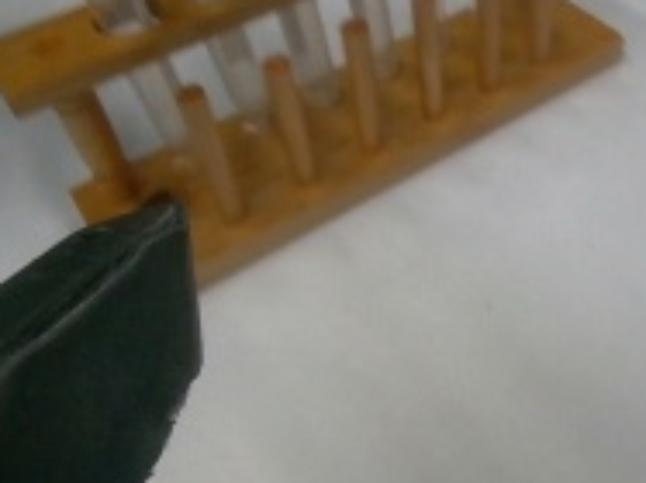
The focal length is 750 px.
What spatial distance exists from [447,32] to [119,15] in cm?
15.9

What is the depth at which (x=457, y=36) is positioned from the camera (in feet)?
1.13

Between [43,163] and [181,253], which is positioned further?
[43,163]

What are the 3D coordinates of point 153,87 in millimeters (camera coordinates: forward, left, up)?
(281, 58, 55)

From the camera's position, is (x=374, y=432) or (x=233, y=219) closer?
(x=374, y=432)

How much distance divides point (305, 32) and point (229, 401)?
0.455ft

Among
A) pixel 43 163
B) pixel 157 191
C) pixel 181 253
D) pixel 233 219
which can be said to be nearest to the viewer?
pixel 181 253

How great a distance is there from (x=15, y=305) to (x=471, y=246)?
0.742 ft

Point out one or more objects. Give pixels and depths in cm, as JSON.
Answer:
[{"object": "rack", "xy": [326, 101], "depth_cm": 32.4}]

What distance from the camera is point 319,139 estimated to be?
314 mm

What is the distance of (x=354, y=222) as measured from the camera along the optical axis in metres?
0.30

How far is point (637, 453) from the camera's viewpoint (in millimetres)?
219

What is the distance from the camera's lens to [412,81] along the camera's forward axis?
329 mm

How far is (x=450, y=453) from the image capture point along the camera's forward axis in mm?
232

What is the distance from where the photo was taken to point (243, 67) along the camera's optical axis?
29.2 cm

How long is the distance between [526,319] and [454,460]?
5.7 centimetres

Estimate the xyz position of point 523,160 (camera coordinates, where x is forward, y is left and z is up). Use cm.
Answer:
(30.7, -8.4, 3.4)

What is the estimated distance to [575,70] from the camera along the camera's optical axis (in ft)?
1.06
